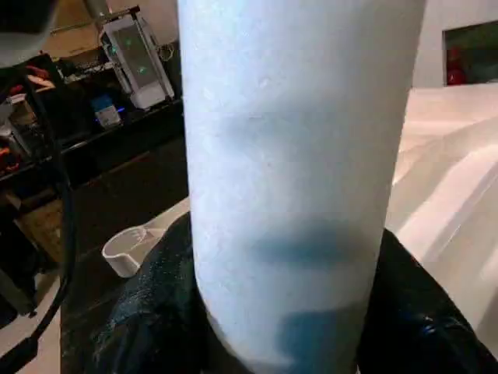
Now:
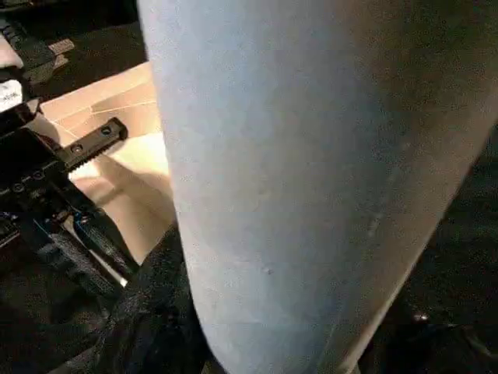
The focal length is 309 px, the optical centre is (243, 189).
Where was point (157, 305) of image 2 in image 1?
on the gripper
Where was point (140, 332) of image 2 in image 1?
on the gripper
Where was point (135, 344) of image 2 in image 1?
on the gripper
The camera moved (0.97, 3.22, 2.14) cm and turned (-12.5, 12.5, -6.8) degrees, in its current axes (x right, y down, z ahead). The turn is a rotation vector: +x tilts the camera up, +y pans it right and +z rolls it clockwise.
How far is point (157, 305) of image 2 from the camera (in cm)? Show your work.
Match in image 1: it moves with the camera, so can't triangulate
Estimated depth ≈ 6.7 cm
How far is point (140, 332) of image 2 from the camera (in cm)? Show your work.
Match in image 1: it moves with the camera, so can't triangulate
Estimated depth ≈ 6.2 cm
